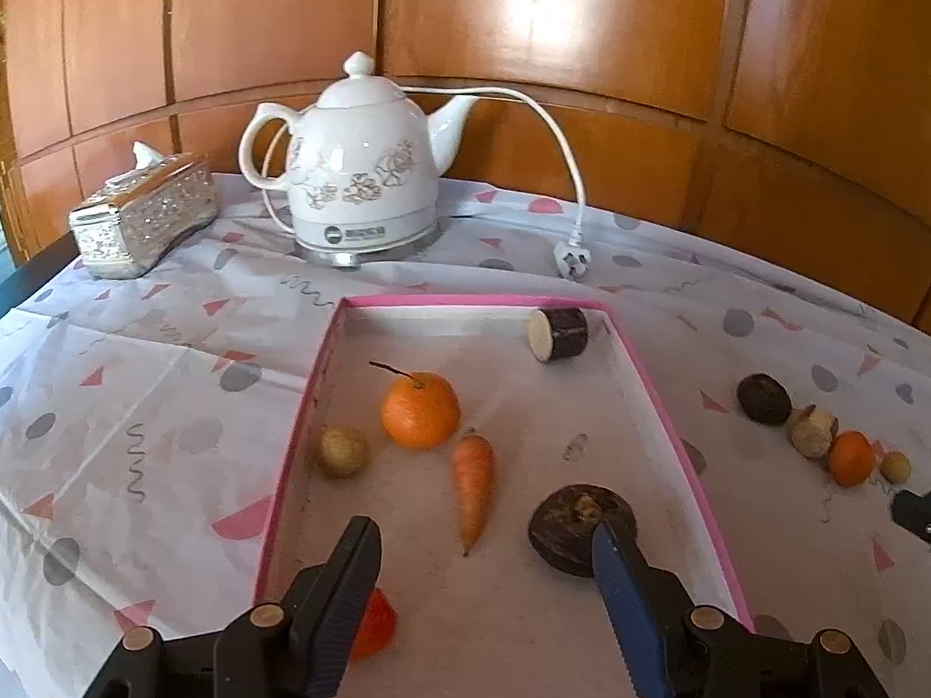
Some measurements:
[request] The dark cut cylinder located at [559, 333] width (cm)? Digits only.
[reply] 4.0
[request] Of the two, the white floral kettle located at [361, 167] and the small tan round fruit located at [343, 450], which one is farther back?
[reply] white floral kettle
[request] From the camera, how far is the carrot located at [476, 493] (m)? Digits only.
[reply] 0.205
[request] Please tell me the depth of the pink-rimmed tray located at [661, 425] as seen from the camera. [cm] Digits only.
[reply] 22.9
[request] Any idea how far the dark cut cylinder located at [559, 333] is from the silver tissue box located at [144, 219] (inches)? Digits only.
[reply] 17.9
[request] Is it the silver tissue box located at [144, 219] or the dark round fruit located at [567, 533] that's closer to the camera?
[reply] dark round fruit
